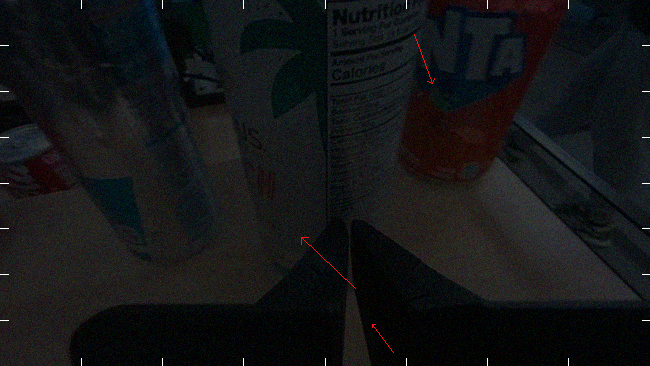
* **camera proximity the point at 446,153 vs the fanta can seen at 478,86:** fanta can seen at 478,86
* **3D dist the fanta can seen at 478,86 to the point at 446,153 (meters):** 0.044
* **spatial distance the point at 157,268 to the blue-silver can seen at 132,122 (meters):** 0.090
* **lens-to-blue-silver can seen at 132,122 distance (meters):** 0.117
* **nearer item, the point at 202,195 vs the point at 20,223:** point at 202,195
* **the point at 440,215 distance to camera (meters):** 0.196
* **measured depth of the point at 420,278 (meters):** 0.067
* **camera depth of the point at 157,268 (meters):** 0.173
